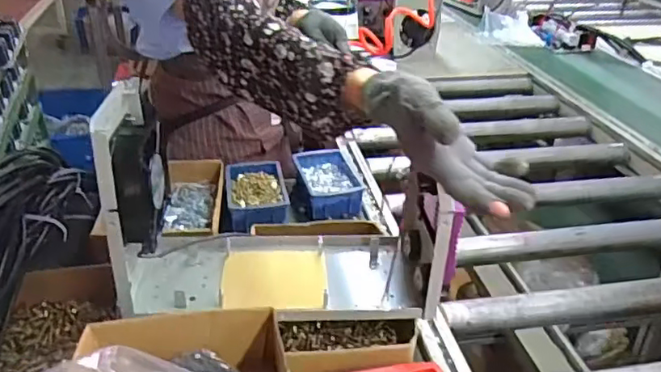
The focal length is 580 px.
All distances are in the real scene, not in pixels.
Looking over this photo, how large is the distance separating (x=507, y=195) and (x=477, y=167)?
0.040 metres

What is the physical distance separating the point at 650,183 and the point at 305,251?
80.3 centimetres

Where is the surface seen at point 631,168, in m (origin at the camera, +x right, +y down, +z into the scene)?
(0.680, -0.039, 1.304)

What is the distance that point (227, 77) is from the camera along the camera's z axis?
0.701 metres

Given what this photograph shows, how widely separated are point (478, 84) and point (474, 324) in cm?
103.1

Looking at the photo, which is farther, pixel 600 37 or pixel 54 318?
pixel 600 37

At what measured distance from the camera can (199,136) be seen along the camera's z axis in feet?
3.318

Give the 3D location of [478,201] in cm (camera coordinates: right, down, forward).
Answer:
(11.4, 1.2, 44.4)

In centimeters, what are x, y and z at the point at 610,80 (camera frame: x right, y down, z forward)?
(77.4, -29.1, 159.5)

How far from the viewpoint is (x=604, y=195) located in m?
1.253

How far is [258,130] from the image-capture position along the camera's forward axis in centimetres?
101.8

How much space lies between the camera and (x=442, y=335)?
0.729 m

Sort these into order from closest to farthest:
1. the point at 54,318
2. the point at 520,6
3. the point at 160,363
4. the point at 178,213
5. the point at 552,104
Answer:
1. the point at 160,363
2. the point at 54,318
3. the point at 178,213
4. the point at 552,104
5. the point at 520,6

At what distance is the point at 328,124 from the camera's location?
0.587 meters

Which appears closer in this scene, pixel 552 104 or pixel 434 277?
pixel 434 277

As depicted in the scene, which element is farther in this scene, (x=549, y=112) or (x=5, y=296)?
(x=549, y=112)

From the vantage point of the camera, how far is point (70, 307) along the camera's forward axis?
72.2 centimetres

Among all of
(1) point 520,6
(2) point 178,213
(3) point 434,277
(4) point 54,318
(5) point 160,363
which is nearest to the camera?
(5) point 160,363

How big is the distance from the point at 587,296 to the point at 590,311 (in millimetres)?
22

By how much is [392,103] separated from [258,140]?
564 mm

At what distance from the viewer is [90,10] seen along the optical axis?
2647 mm

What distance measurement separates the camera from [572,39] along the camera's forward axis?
1884 mm

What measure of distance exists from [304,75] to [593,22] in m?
2.222
